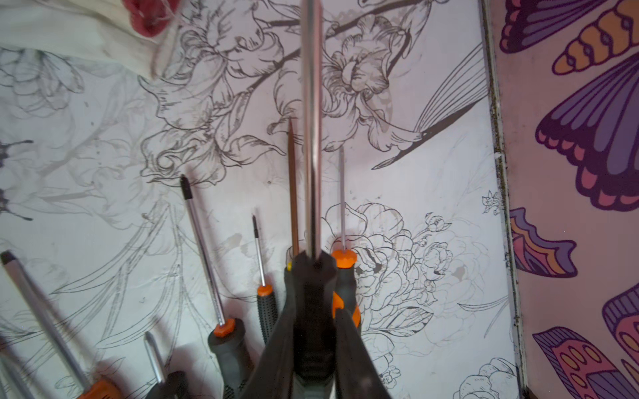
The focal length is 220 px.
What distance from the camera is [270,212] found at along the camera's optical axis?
0.539 ft

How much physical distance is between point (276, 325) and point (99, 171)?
0.150 metres

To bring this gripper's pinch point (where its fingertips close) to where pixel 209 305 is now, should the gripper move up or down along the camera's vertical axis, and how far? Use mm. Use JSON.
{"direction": "down", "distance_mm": 26}

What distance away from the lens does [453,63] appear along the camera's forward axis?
0.559ft

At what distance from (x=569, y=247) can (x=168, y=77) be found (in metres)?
0.352

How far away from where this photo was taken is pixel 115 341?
16.0 cm

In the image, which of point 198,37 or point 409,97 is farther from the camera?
point 409,97

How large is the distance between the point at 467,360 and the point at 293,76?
0.919 feet

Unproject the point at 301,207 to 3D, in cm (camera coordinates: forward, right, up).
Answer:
(16.7, -0.9, -0.8)

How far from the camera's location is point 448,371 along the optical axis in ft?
0.691

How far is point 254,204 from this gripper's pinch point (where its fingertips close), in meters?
0.091

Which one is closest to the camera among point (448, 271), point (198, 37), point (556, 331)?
point (198, 37)

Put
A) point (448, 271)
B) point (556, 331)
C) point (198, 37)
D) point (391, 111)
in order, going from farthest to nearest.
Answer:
point (556, 331), point (448, 271), point (391, 111), point (198, 37)

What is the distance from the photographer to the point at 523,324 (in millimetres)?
275

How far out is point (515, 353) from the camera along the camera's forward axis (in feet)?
0.724

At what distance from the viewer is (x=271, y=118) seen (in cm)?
15.6

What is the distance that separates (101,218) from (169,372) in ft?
0.383

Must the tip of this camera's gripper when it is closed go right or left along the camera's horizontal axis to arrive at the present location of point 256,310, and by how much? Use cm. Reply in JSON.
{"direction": "left", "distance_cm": 4.5}

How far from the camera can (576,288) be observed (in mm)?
209

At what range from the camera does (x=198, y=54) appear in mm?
143

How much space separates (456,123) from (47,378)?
345 mm

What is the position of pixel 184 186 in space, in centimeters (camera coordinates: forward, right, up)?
(14.4, -8.4, 0.5)

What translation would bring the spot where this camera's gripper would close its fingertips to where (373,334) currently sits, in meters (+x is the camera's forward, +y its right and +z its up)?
(0.097, 0.050, -0.060)

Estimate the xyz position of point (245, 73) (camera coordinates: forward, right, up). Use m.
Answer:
(0.149, -0.046, 0.076)

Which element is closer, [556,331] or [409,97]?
[409,97]

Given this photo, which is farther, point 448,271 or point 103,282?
point 448,271

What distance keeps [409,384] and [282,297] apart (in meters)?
0.147
